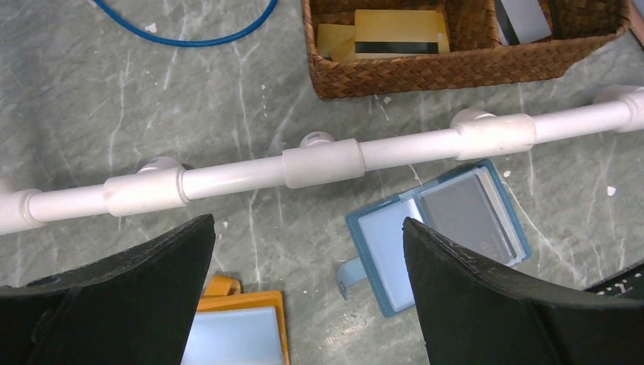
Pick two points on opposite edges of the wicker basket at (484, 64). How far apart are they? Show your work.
Real size ~ 24.7 cm
Edge pixels: (307, 49), (596, 49)
Size in pixels = 596 - 307 = 289 px
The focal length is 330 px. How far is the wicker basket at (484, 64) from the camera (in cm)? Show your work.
Depth = focal length * real size / size in pixels = 330 * 24.7 / 289 = 28.2 cm
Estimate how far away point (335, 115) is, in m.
0.336
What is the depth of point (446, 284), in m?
0.097
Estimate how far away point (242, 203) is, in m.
0.327
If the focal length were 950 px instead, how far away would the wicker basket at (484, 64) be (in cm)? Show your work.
Depth = focal length * real size / size in pixels = 950 * 24.7 / 289 = 81.2 cm
